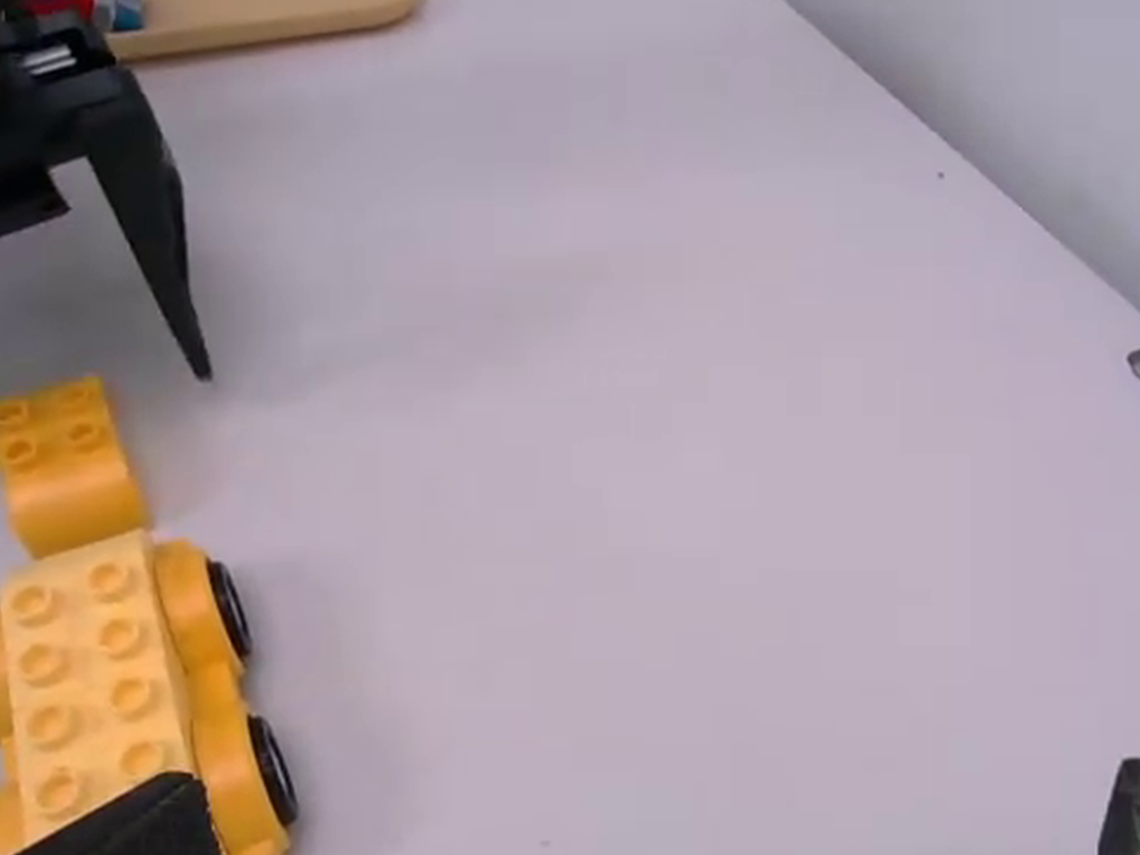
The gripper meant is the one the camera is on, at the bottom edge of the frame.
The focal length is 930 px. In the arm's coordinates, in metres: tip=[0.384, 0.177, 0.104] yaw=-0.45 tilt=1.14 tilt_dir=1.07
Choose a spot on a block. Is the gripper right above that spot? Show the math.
Block: pixel (62, 465)
Spot straight below the gripper: below the image
Error right in the image ≈ -0.154 m
Error up in the image ≈ 0.133 m
Image right, in the arm's axes = (cos(yaw), sin(yaw)) = (cos(-0.45), sin(-0.45)) = (0.900, -0.435)
Image up, in the arm's axes = (-sin(yaw), cos(yaw)) = (0.435, 0.900)
Move = error right × image right + error up × image up = -0.154 × (0.900, -0.435) + 0.133 × (0.435, 0.900) = (-0.081, 0.187) m
New position = tip + move = (0.384, 0.177) + (-0.081, 0.187) = (0.303, 0.364) m
Length of the move = √((-0.081)² + 0.187²) = 0.204 m
Lined up (within 0.02 m)? 0.204 ≥ 0.02, so no
